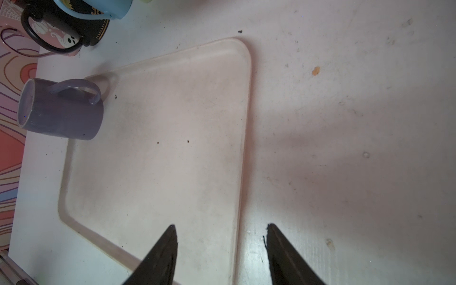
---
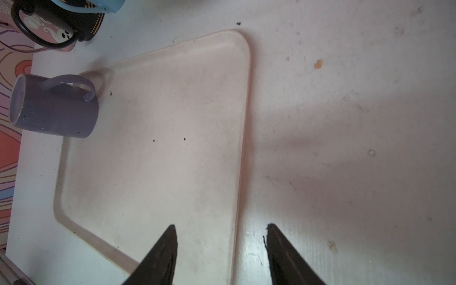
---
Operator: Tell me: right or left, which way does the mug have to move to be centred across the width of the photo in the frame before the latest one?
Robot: Right
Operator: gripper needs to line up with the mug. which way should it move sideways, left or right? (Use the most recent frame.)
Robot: Left
